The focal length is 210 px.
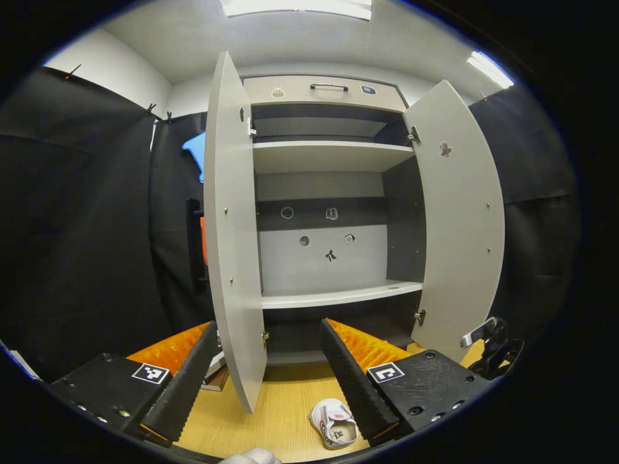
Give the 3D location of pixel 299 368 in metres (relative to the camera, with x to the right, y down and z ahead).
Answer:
(-0.010, 0.497, 0.528)

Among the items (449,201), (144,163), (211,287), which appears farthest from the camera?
(144,163)

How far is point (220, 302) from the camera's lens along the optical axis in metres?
0.189

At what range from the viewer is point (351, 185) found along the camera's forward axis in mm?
700

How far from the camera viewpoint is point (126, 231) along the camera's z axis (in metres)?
0.587

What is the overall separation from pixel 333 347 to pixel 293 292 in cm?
58.7

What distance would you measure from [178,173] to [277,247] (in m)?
0.641

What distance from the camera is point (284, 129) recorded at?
618 millimetres

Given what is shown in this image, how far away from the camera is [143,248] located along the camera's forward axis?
26.82 inches

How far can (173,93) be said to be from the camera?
1.000 meters

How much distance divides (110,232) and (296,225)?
0.713m

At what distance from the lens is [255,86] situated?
1.486 ft

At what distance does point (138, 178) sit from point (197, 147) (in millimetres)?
336

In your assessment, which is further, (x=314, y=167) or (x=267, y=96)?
(x=314, y=167)

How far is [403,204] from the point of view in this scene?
617 millimetres

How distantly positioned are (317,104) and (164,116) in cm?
90.7

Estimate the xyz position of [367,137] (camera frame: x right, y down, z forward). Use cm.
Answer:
(24.3, -41.5, 71.1)

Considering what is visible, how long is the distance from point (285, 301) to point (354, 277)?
0.341 m

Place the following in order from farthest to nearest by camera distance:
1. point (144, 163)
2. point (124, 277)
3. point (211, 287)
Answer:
point (144, 163) → point (124, 277) → point (211, 287)

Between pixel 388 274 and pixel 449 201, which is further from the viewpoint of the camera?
pixel 388 274

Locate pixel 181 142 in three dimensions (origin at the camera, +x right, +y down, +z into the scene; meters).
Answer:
(-0.612, -0.521, 0.786)

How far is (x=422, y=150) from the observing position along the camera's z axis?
47.6 cm
